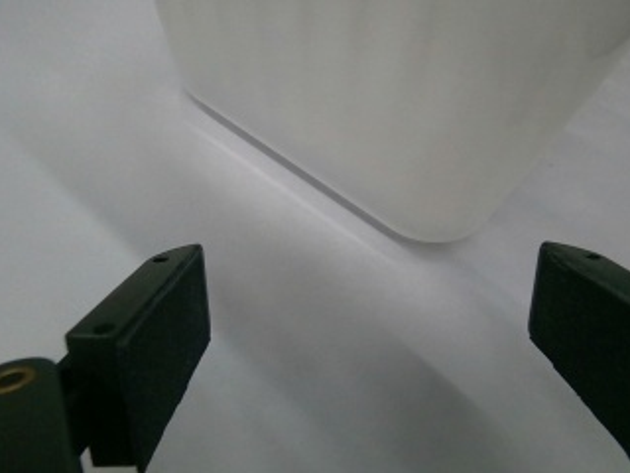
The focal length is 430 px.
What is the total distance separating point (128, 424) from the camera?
0.203ft

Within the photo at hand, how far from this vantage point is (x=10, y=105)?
162 mm

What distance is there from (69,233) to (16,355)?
38 mm

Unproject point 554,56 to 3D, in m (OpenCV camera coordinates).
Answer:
(0.044, -0.033, 0.076)

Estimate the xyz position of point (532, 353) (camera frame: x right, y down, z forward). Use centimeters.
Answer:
(6.7, 3.6, 12.8)

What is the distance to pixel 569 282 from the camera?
0.266 feet

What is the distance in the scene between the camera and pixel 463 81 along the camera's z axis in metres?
0.086

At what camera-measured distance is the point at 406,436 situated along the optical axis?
0.367 feet

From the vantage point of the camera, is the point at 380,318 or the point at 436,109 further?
the point at 380,318

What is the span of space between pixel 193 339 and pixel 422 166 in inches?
2.73

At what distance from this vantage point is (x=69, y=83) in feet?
0.561

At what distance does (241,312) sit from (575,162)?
15.0 centimetres

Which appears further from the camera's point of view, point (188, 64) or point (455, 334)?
point (188, 64)

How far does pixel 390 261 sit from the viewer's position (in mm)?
141

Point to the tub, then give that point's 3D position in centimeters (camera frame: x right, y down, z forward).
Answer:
[408,109], at (2.2, -3.0, 10.0)

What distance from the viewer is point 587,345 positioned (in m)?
0.077

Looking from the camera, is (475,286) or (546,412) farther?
(475,286)

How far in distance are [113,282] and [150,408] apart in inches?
2.76
